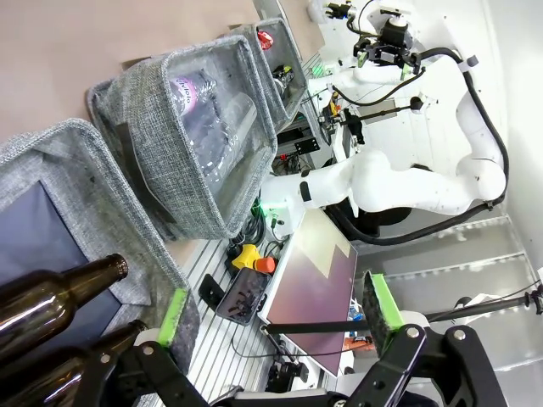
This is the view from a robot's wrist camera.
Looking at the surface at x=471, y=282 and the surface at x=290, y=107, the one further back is the surface at x=471, y=282.
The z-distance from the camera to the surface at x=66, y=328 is 21 cm.
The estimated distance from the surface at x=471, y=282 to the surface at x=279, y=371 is 279 cm.
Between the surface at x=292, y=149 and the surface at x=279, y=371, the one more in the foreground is the surface at x=279, y=371.
